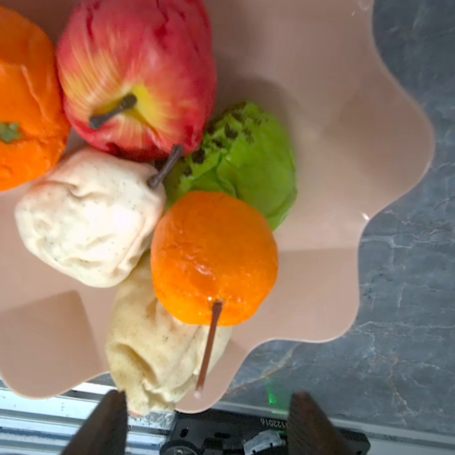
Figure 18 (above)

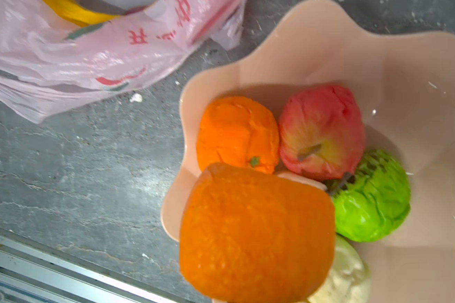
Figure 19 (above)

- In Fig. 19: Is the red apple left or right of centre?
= right
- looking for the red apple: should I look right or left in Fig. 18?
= left
